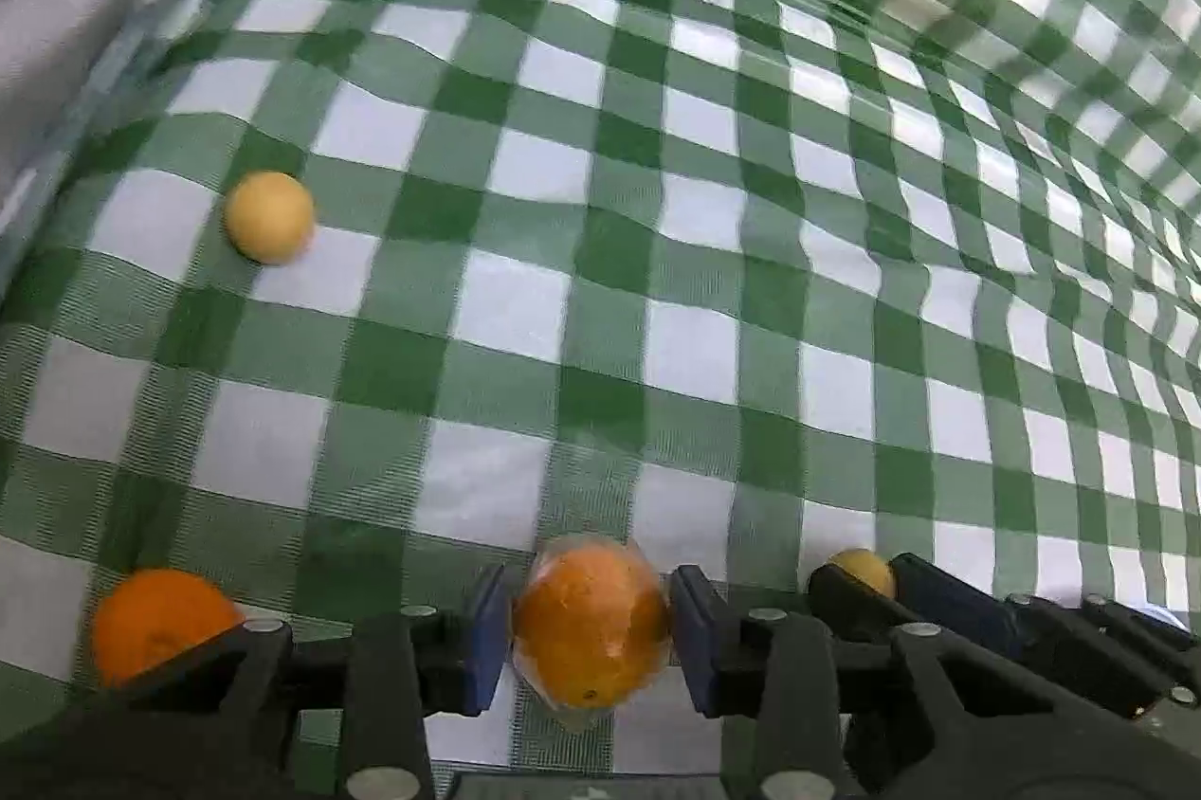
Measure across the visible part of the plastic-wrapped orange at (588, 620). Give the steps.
True size ≈ 3.5 cm
Opposite edges: (524, 675), (652, 567)
Size in pixels = sqrt((652 - 524)^2 + (675 - 567)^2) = 167 px
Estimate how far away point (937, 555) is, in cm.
23.9
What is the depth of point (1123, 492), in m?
0.286
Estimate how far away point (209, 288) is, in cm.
18.5
